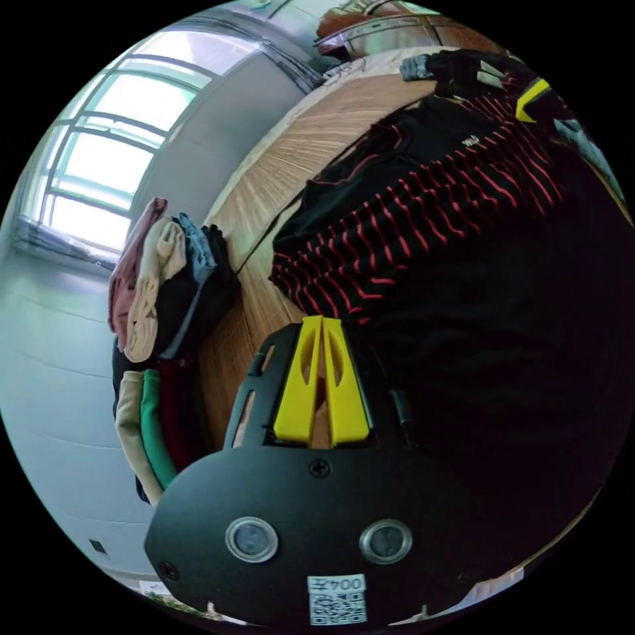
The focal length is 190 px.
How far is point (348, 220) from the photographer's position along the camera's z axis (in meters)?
0.218

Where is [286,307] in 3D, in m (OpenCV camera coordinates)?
(-0.055, -0.025, 0.289)

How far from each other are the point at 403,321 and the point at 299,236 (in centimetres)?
20.2

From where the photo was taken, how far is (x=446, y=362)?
14.2 centimetres

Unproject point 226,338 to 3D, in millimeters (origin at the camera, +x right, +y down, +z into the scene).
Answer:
(-218, 33, 395)

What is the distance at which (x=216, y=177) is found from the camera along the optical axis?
3.872 feet

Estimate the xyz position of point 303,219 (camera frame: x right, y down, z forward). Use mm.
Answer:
(-31, -179, 289)

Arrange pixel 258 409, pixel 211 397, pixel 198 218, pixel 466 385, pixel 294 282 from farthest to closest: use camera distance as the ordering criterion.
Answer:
pixel 198 218 → pixel 211 397 → pixel 294 282 → pixel 466 385 → pixel 258 409

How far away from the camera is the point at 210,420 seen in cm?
39.8

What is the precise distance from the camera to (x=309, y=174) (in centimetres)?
32.2

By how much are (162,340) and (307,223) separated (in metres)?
0.430

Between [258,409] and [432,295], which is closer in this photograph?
[258,409]

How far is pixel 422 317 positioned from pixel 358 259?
9.7 cm

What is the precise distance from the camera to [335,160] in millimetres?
286

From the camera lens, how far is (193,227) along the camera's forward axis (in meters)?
0.405

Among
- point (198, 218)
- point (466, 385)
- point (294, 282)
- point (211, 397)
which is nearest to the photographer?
point (466, 385)

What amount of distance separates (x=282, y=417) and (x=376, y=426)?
0.036 m

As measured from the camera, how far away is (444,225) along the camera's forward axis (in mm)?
150

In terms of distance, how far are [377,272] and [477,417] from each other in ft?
0.569

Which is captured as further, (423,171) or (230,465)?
(423,171)

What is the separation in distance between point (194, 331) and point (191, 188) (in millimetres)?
1645

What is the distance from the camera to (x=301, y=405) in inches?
2.74

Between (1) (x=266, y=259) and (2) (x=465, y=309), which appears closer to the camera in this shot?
(2) (x=465, y=309)
